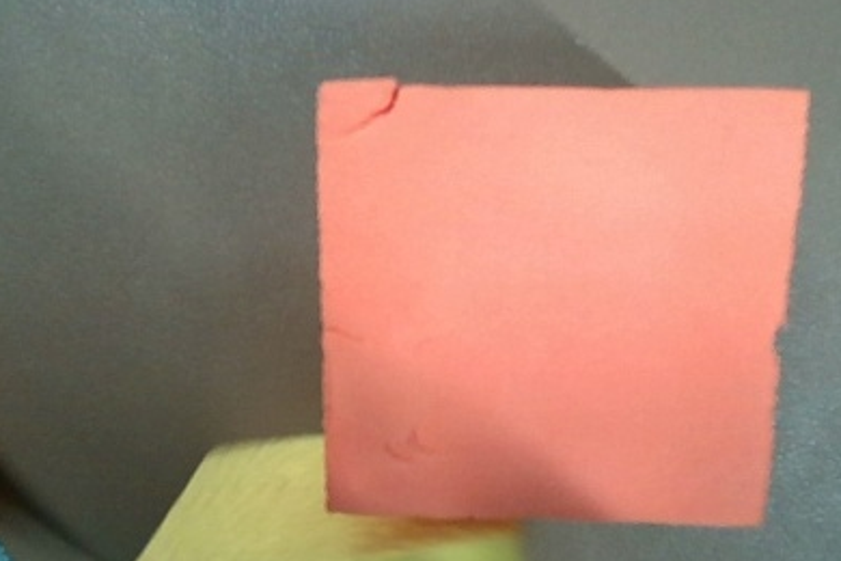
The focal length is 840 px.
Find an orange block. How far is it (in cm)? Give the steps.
Pixel: (555, 266)
Edges: (321, 297), (783, 308)
Apparent size = √((783 − 321)² + (308 − 297)²) = 462 px
Real size ≈ 6.1 cm
Distance from the camera = focal length × real size ÷ apparent size = 840 × 6.1 ÷ 462 = 11.1 cm
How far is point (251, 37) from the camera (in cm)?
15.8
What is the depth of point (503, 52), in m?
0.159
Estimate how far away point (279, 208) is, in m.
0.166
